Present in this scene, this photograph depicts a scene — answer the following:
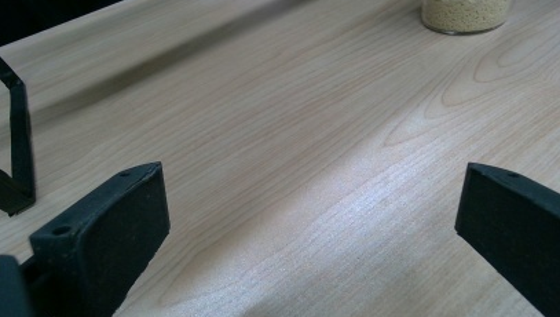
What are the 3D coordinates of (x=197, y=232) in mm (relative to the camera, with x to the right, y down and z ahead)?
(-39, 35, 142)

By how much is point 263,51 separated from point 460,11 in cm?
14.5

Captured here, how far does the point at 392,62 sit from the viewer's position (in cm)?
20.4

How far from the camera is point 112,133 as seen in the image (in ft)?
0.69

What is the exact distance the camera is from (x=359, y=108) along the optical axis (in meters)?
0.18

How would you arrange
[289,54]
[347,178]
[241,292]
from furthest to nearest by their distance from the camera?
[289,54], [347,178], [241,292]

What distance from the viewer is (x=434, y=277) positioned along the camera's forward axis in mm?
109

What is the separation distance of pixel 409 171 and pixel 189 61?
0.680 feet

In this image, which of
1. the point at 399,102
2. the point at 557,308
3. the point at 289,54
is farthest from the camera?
the point at 289,54

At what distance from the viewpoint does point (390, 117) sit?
16.8 cm

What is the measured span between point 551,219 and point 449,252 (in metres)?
0.06

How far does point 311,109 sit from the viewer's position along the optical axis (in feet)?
0.61

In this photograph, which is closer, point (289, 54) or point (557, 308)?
point (557, 308)

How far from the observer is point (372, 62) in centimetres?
20.8

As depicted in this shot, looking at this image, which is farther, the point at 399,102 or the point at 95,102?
the point at 95,102

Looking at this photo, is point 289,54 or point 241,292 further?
point 289,54

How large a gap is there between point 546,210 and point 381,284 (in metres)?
0.06

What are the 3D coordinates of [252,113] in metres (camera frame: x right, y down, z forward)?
(-0.018, -0.029, 0.195)

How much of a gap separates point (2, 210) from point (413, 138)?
227 mm

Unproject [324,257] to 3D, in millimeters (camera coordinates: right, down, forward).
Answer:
(18, 40, 122)

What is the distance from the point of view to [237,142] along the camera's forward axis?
0.18 metres

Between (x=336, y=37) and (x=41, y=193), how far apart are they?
23.4 cm

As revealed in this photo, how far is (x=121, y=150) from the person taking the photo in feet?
0.64
